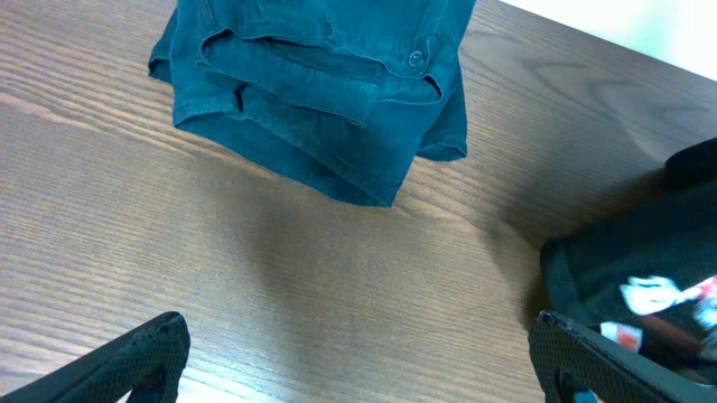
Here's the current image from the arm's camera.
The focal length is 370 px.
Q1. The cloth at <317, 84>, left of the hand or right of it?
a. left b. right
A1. a

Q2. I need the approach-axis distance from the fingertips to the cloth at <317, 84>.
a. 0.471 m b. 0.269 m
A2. b

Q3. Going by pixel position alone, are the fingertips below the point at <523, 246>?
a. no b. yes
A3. b

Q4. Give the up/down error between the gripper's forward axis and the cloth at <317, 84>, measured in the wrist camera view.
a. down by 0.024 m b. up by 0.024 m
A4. b

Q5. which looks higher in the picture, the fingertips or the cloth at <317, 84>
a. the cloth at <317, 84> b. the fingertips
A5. a

